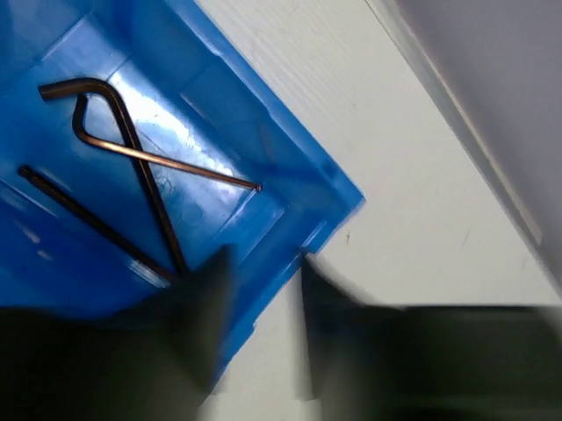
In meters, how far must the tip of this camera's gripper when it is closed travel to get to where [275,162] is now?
0.099

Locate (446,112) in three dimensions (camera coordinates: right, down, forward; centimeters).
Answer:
(19.0, -11.2, 37.7)

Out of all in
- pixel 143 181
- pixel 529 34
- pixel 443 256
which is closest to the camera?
pixel 143 181

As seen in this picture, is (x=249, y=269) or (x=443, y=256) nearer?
(x=249, y=269)

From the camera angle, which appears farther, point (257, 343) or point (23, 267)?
point (257, 343)

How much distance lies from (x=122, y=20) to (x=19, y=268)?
0.588ft

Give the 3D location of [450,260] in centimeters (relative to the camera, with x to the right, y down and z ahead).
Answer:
(20.9, 5.5, 40.8)

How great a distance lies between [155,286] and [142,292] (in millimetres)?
11

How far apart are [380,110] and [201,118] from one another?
6.91 inches

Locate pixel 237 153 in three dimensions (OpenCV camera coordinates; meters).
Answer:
(-0.030, -0.048, 0.279)

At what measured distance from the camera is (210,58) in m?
0.167

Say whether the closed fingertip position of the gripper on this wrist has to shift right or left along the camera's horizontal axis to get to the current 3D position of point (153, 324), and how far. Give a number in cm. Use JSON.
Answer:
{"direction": "left", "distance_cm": 1.8}

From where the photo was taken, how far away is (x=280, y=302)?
1.071 feet

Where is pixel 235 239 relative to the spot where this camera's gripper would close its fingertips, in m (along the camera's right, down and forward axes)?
(-0.028, 0.005, 0.148)

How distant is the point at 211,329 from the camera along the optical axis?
90 millimetres

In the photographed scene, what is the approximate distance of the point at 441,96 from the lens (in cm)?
37.1

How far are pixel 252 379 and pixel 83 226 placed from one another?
0.206m

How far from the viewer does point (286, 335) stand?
0.336 m

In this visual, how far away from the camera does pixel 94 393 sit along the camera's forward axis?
41mm

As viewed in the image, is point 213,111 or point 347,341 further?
point 213,111

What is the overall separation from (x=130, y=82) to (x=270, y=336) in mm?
247

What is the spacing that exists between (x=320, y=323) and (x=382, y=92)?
31.1 cm

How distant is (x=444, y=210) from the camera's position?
0.391 m

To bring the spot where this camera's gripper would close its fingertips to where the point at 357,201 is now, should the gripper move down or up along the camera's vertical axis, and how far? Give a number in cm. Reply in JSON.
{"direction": "up", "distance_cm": 2.4}

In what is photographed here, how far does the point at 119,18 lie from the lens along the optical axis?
20.4 centimetres

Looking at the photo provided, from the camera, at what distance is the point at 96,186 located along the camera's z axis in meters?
0.247

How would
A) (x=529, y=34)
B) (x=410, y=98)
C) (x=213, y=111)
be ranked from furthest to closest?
1. (x=410, y=98)
2. (x=529, y=34)
3. (x=213, y=111)
